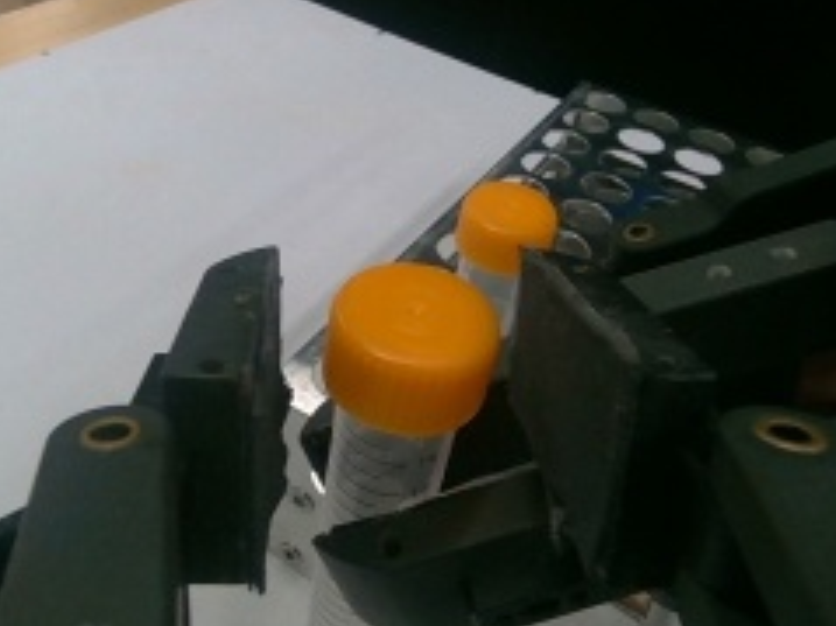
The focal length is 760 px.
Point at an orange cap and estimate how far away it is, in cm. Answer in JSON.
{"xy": [411, 326], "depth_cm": 9.2}
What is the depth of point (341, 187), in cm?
39.4
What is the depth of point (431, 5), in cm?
117.9
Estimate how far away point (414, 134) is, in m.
0.442
